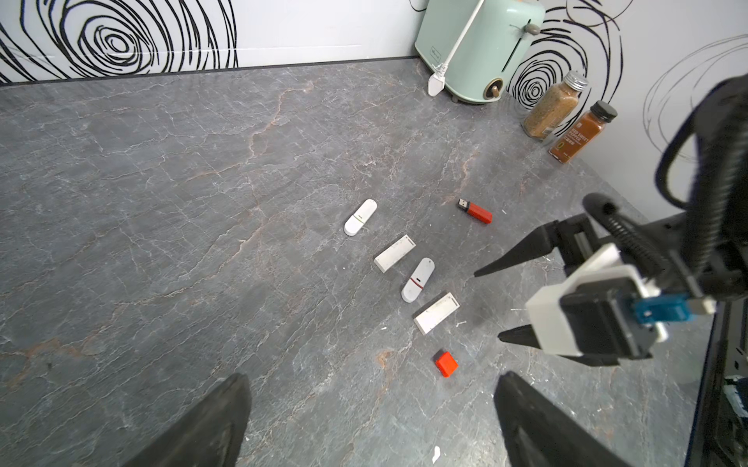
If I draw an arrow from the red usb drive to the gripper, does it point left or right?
left

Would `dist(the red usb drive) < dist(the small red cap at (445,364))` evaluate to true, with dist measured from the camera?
no

